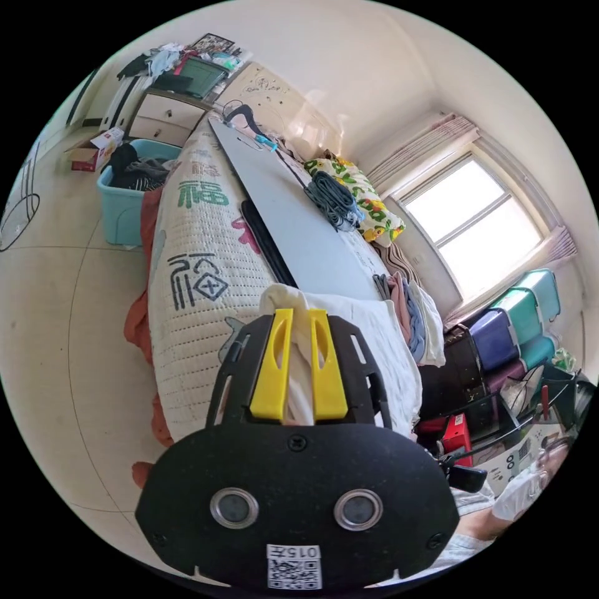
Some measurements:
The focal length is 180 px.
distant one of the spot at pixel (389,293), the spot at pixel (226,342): The spot at pixel (389,293).
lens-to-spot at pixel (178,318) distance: 171 mm.
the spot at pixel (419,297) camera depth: 770 mm.
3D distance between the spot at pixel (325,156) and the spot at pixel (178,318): 2732 mm.
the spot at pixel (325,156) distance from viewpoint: 1881 mm.
